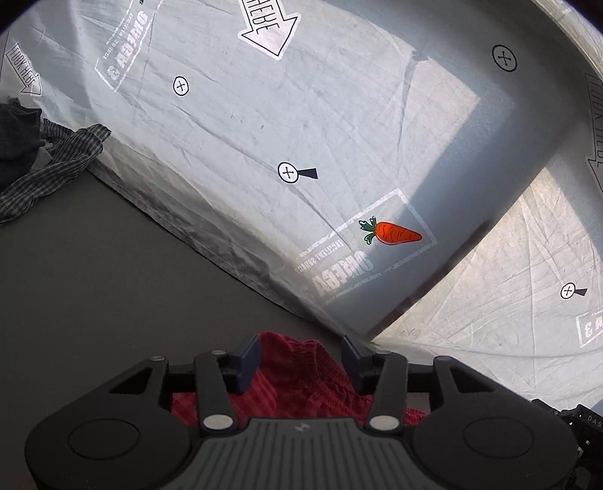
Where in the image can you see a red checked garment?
[297,374]

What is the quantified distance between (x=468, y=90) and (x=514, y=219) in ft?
0.522

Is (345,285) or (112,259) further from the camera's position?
(345,285)

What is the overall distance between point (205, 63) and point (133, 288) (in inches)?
11.76

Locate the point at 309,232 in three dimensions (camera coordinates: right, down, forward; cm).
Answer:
(1.1, -5.8, 37.5)

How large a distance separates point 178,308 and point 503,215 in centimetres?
39.6

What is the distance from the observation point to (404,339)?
0.398m

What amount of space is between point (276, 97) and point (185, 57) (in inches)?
6.11

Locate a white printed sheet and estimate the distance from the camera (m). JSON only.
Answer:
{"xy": [339, 131], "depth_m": 0.287}

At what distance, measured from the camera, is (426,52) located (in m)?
0.200

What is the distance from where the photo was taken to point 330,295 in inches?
15.87

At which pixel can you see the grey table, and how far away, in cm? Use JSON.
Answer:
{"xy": [93, 282], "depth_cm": 25.8}

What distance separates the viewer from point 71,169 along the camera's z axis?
0.950 feet

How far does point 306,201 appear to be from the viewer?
1.162 feet

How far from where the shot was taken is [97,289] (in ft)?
0.842

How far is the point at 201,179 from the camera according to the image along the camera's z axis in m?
0.367

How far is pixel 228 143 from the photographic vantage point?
1.119 feet

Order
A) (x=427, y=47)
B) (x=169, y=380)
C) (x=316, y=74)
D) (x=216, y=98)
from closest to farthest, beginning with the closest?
(x=169, y=380), (x=427, y=47), (x=316, y=74), (x=216, y=98)

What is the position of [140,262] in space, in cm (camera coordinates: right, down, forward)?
(-20.0, -1.7, 31.2)

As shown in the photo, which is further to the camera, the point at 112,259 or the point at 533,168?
the point at 112,259
